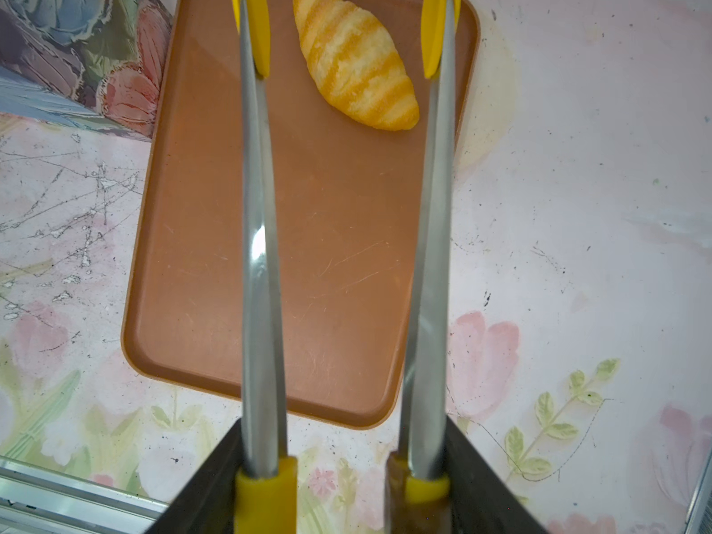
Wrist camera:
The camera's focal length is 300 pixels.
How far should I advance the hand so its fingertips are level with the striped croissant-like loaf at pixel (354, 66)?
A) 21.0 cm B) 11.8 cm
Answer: A
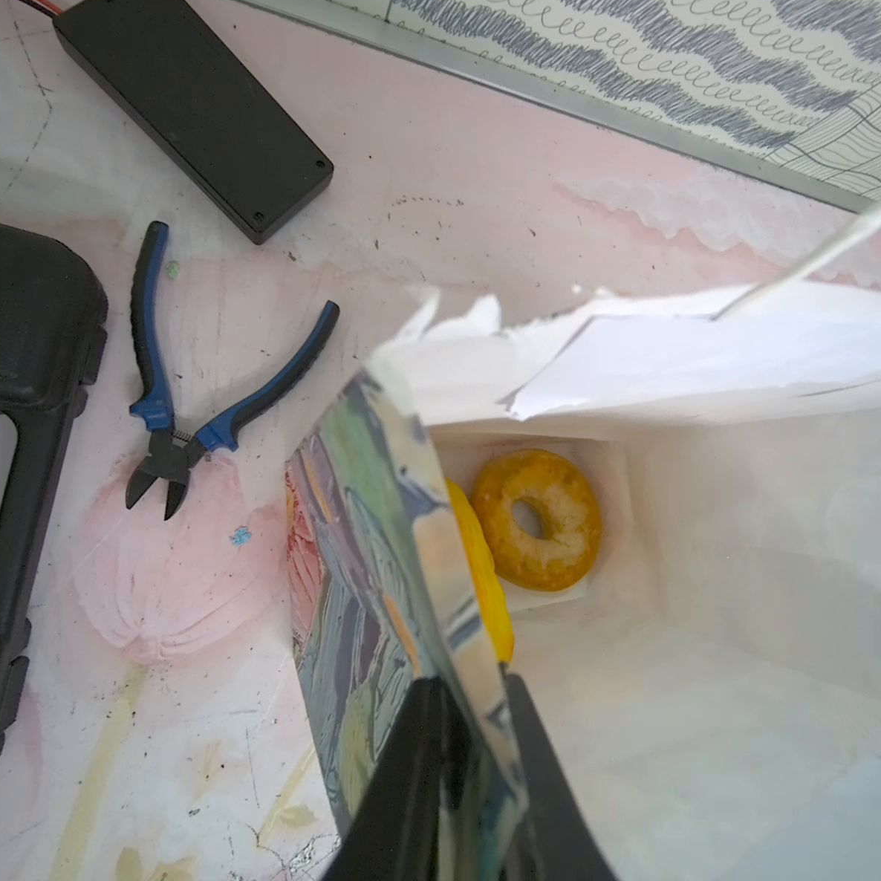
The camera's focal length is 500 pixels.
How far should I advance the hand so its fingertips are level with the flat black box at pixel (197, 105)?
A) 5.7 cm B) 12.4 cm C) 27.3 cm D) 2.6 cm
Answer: C
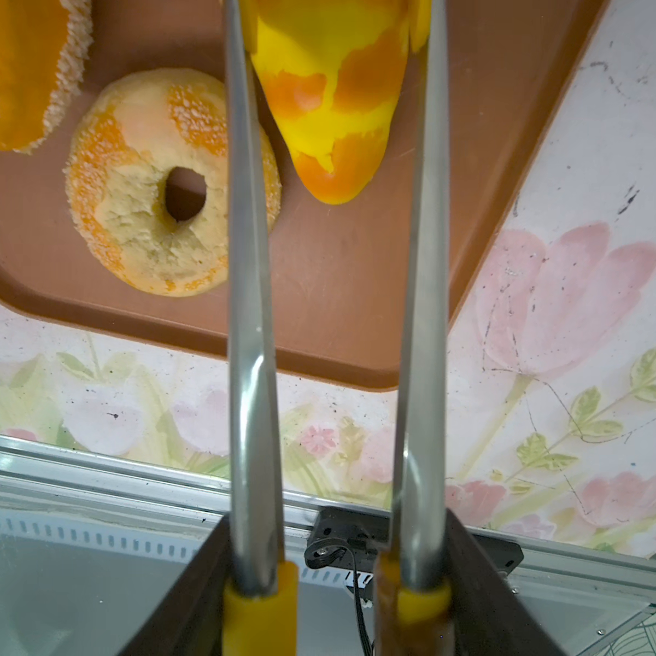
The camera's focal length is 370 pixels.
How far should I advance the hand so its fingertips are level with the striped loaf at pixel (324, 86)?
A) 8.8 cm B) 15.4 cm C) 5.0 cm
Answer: A
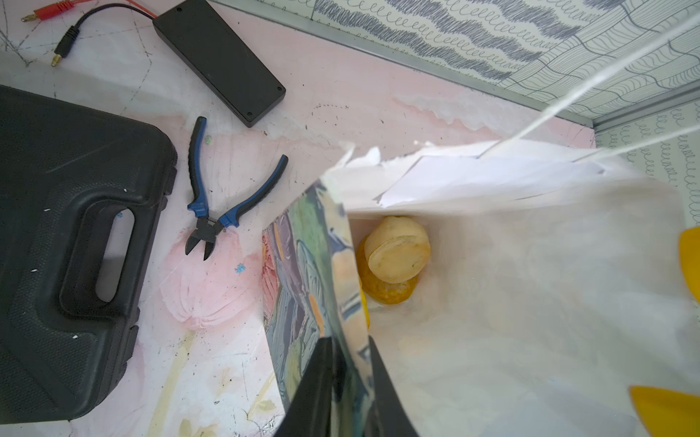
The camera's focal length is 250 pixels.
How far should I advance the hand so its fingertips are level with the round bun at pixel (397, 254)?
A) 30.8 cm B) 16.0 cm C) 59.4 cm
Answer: B
